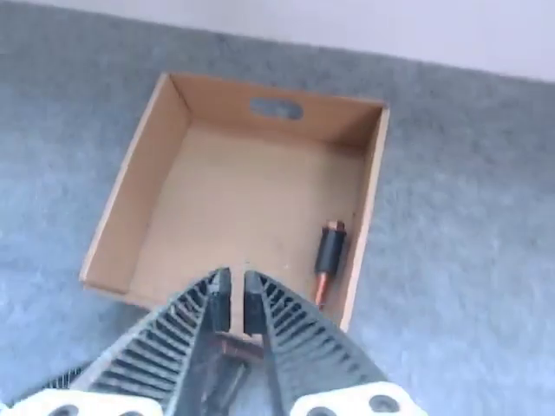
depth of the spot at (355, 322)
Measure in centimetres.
31.0
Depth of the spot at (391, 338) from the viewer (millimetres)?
304
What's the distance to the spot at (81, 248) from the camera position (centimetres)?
35.9
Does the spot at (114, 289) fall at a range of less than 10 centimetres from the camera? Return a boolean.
False
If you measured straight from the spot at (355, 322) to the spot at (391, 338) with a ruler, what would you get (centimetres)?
2.9
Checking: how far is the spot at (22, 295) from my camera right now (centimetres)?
35.0
